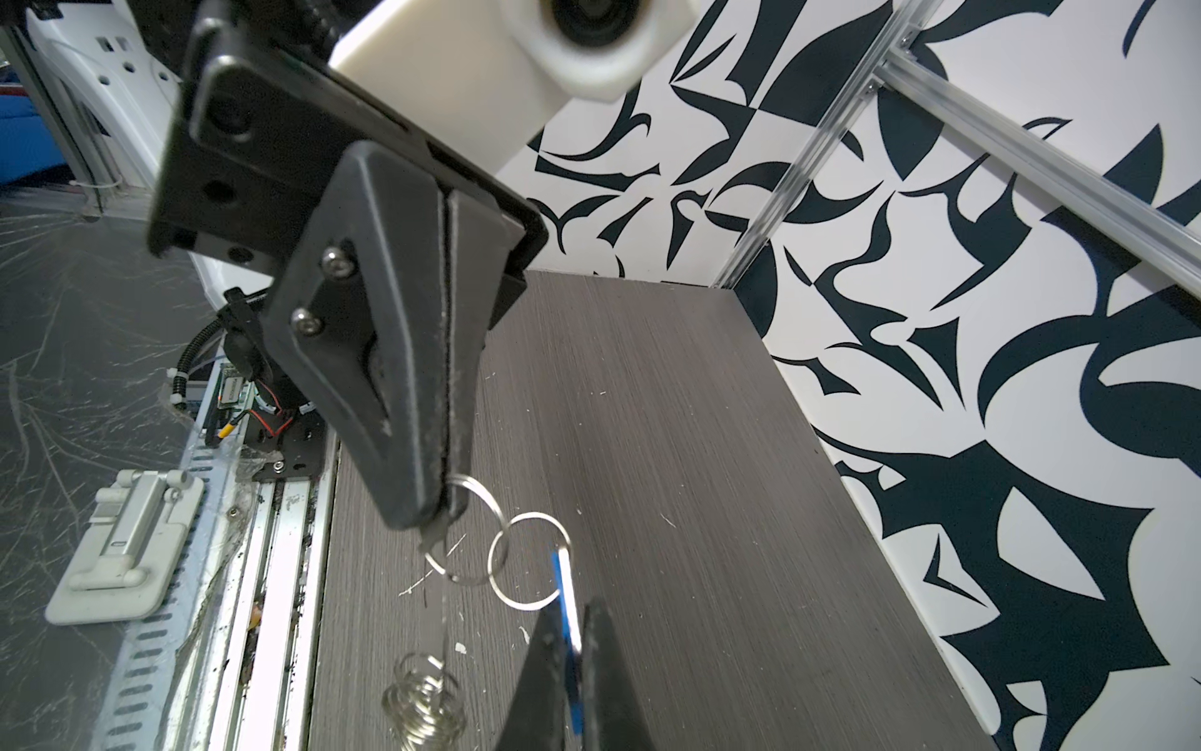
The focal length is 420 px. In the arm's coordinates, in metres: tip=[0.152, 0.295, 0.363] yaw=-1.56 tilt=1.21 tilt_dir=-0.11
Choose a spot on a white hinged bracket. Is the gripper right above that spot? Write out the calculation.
White hinged bracket: pixel (124, 539)
Where the gripper would land: (568, 619)
Gap right in the picture ≈ -0.272 m
Gap up in the picture ≈ 0.111 m
Picture right, in the arm's axes = (cos(yaw), sin(yaw)) = (cos(-1.56), sin(-1.56)) = (0.011, -1.000)
Picture up, in the arm's axes = (-sin(yaw), cos(yaw)) = (1.000, 0.011)
Move = gap right · picture right + gap up · picture up = -0.272 · (0.011, -1.000) + 0.111 · (1.000, 0.011) = (0.108, 0.273) m
New position = tip + move = (0.152, 0.295) + (0.108, 0.273) = (0.260, 0.568) m
Length of the move = √(0.108² + 0.273²) = 0.294 m
Lined up (within 0.02 m)? 0.294 ≥ 0.02, so no
